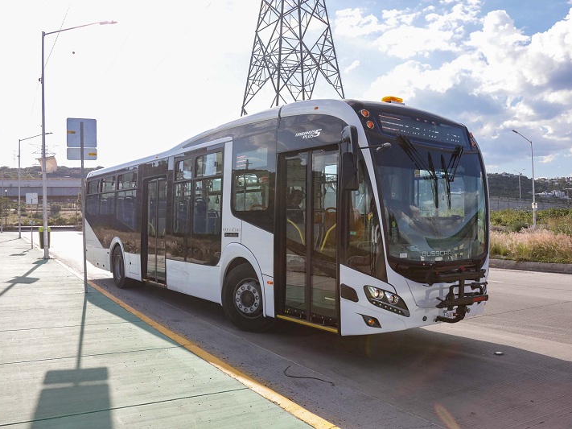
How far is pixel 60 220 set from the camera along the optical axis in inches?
2885

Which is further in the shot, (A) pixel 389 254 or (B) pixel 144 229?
(B) pixel 144 229

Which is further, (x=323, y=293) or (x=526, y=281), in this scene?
(x=526, y=281)

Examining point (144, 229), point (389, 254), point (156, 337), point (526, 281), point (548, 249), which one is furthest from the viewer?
point (548, 249)

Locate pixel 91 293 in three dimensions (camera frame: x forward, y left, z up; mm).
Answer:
(11893, 4170, -1690)

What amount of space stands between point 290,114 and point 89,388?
428cm

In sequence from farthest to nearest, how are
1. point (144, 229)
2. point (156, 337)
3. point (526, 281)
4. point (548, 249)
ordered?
point (548, 249), point (526, 281), point (144, 229), point (156, 337)

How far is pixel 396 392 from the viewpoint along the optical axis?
5660 mm

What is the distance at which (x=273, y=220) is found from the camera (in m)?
7.67

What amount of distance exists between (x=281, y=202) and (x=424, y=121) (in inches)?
86.6

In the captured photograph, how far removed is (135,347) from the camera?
6965 mm

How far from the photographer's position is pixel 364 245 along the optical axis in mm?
6330

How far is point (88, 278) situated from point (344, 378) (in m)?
11.5

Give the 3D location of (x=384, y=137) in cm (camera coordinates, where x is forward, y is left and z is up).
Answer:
(660, -118, 93)

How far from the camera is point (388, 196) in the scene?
633 centimetres

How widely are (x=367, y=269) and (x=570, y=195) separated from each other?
6482 centimetres

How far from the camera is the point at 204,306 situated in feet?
36.1

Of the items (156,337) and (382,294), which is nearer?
(382,294)

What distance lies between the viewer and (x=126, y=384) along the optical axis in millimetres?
5492

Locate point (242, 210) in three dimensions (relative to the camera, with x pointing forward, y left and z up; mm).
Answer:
(8442, 664, 62)

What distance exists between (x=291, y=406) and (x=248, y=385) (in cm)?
68

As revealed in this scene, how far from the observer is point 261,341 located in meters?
7.79

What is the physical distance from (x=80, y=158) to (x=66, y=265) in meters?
8.47
